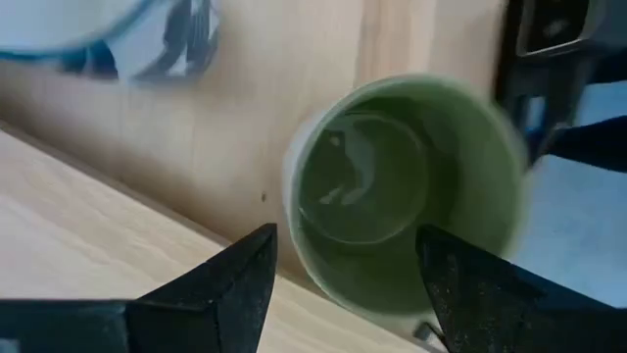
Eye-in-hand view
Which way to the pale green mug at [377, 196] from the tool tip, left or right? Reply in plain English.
It's right for the pale green mug at [377, 196].

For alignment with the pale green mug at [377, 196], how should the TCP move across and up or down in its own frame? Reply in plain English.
You'd move 3.0 cm right and 2.6 cm down.

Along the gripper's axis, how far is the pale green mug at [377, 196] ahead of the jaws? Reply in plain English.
Approximately 9.6 cm.

